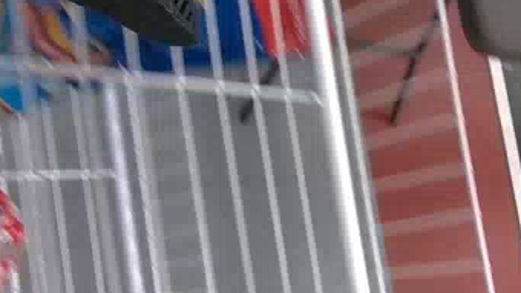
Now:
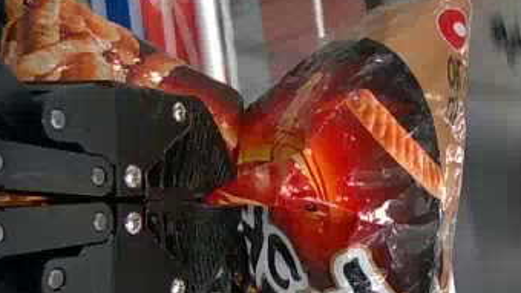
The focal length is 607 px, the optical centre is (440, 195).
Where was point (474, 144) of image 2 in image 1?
out of view
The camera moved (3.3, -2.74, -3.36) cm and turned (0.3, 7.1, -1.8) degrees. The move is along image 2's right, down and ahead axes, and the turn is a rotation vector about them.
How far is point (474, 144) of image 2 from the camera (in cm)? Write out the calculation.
In image 1: out of view, so can't triangulate
Depth ≈ 314.9 cm
